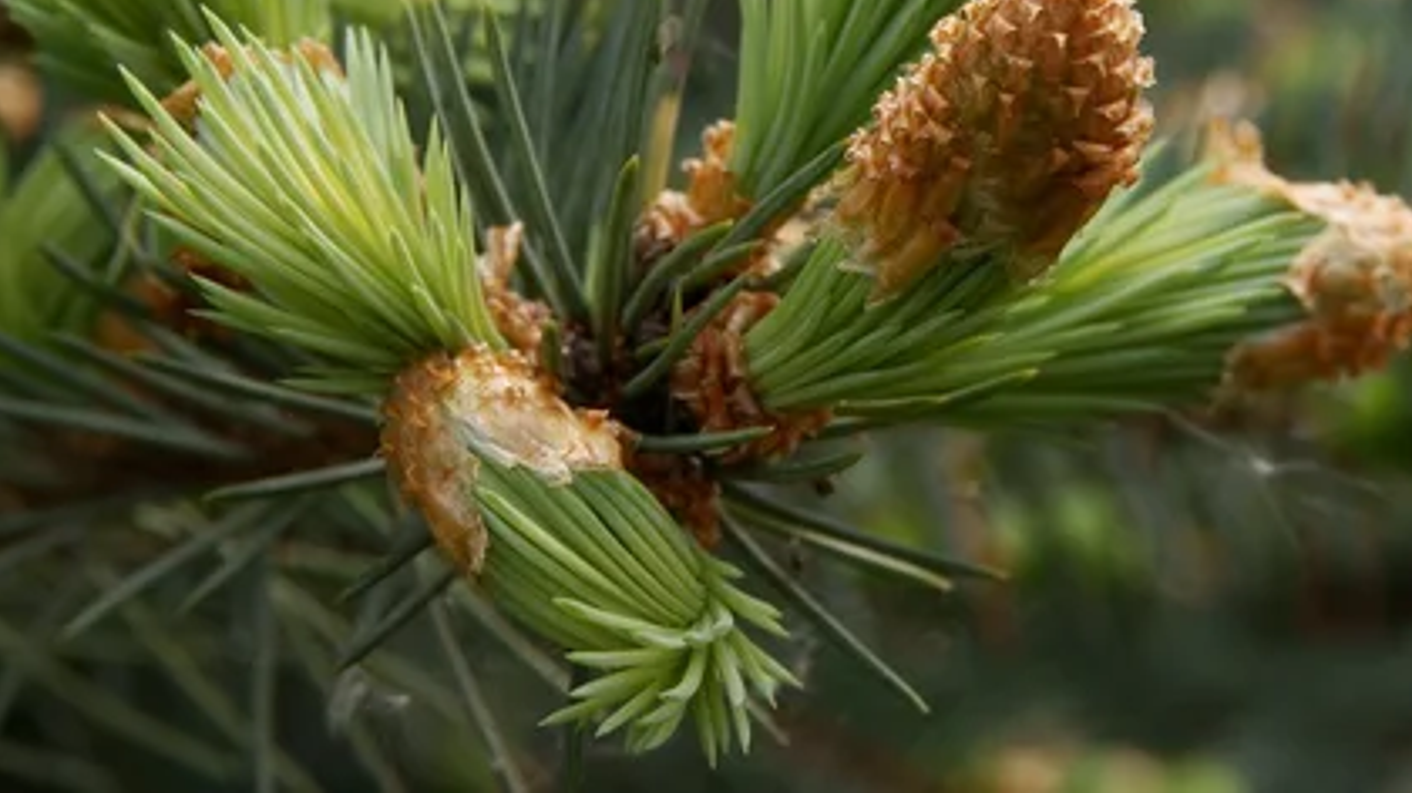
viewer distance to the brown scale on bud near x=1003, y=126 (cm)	20.0
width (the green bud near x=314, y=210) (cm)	1.4
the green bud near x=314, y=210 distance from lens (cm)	20.3
